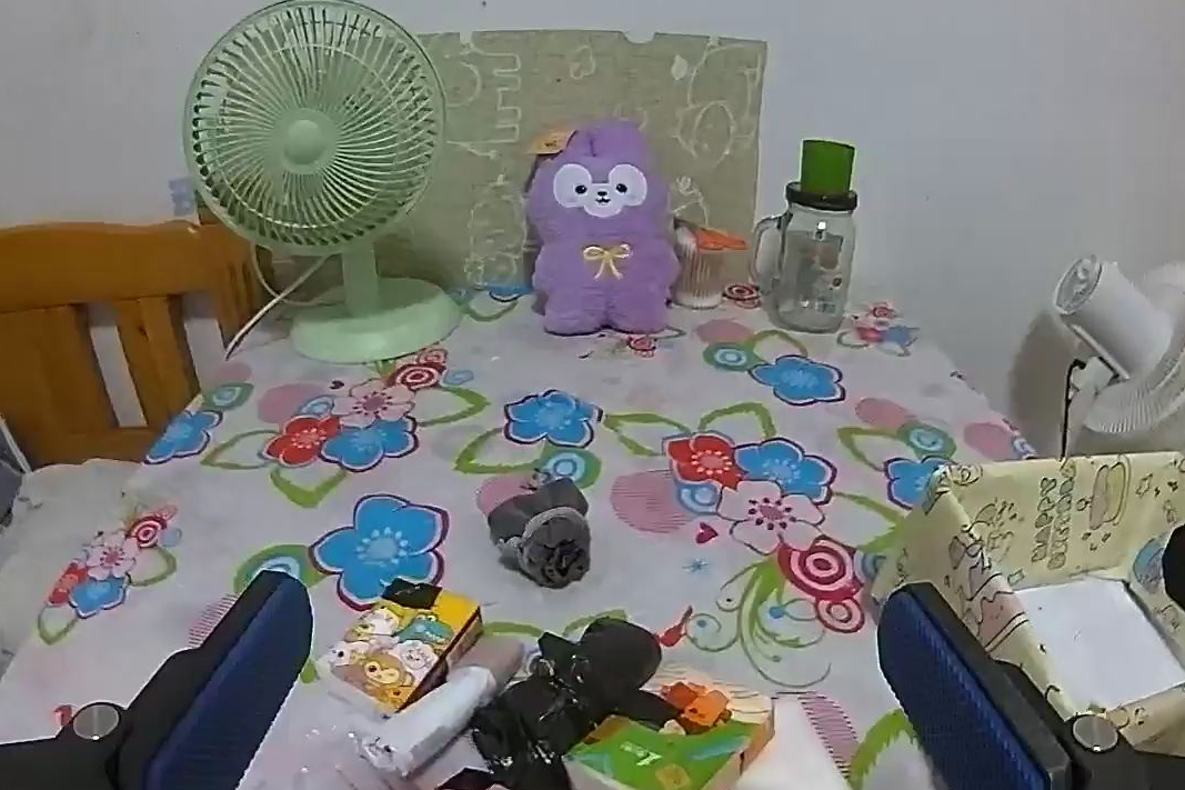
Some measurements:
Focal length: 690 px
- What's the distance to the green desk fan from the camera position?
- 19 inches
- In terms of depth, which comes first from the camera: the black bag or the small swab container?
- The black bag
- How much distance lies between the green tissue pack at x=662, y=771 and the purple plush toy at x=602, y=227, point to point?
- 20 inches
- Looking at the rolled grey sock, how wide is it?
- 2 inches
